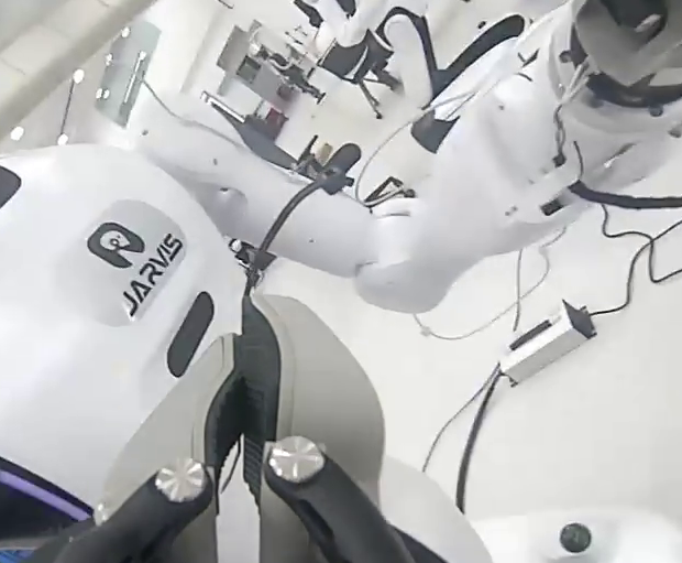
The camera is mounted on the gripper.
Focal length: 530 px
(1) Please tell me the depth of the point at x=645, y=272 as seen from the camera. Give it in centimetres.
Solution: 161.7 centimetres
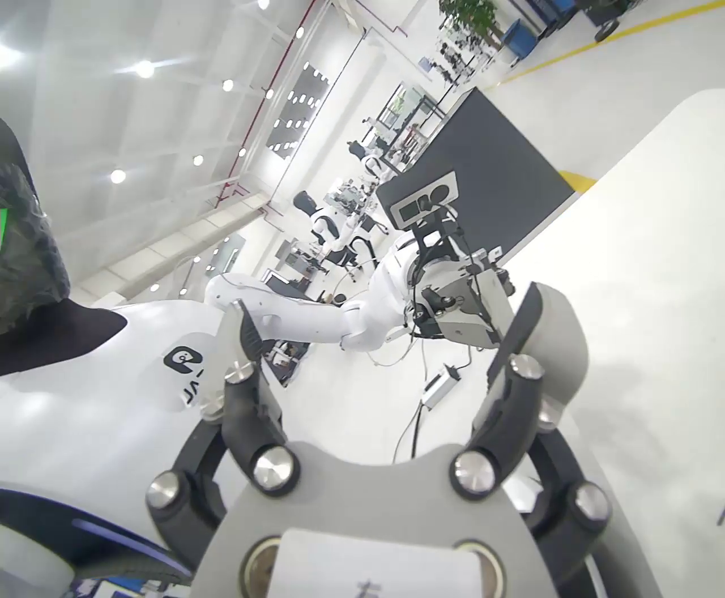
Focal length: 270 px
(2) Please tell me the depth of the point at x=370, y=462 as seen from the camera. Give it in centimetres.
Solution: 171.6 centimetres
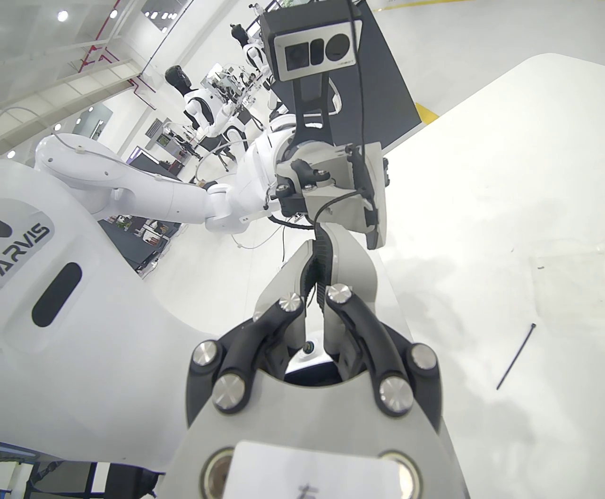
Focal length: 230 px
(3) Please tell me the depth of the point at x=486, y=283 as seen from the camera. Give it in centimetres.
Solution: 34.3 centimetres
